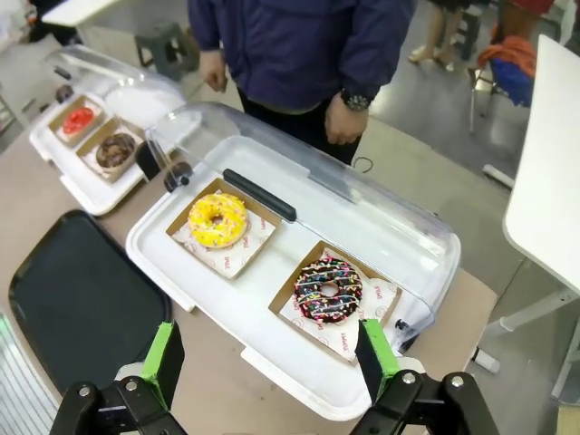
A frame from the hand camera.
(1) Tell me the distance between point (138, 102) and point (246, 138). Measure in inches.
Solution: 7.9 inches
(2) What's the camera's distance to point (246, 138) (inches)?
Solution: 16.9 inches
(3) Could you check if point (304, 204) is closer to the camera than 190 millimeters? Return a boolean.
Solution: false
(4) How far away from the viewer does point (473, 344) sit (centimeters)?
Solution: 42.4 centimeters
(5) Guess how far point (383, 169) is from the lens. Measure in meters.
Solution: 1.645 meters
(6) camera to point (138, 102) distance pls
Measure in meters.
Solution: 0.459 meters
